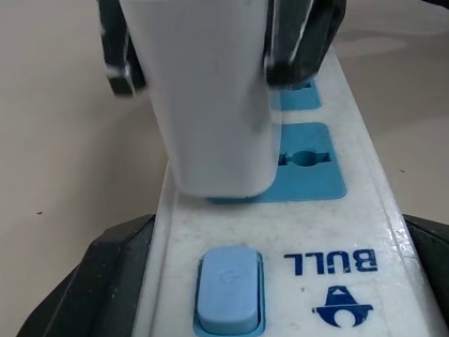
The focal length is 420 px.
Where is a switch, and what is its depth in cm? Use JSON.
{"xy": [228, 299], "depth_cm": 7.4}
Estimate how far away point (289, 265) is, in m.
0.083
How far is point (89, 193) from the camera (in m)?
0.156
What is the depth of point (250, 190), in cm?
8.9
